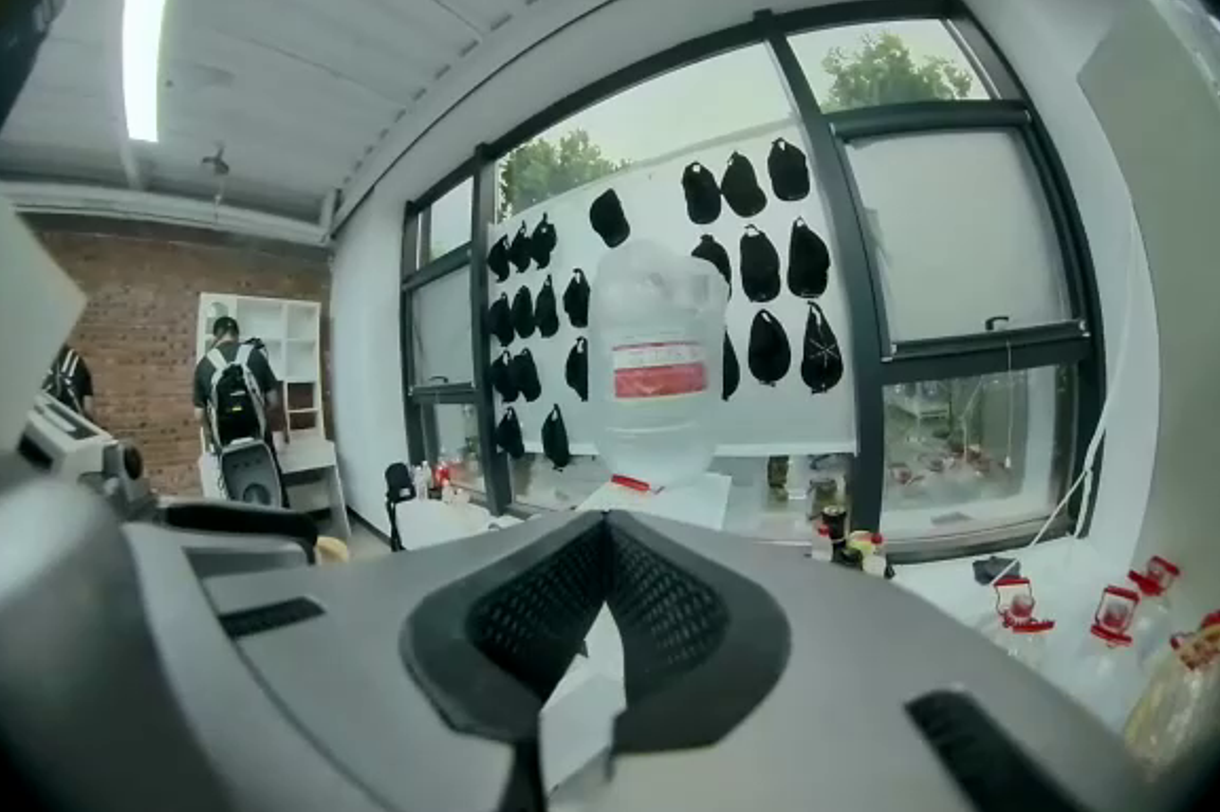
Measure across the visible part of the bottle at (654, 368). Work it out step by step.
Physical span ≈ 45.1 cm
Endpoints: (648, 483), (662, 248)
Span in the image = √((662 - 648)² + (483 - 248)²) = 235 px
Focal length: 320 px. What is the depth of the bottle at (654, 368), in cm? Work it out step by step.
Depth = focal length × physical span / span in the image = 320 × 45.1 / 235 = 61.4 cm
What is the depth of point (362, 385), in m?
1.917
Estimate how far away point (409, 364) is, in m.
2.050
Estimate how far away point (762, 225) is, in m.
1.027
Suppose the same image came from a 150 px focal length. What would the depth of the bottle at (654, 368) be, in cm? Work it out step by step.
Depth = focal length × physical span / span in the image = 150 × 45.1 / 235 = 28.8 cm
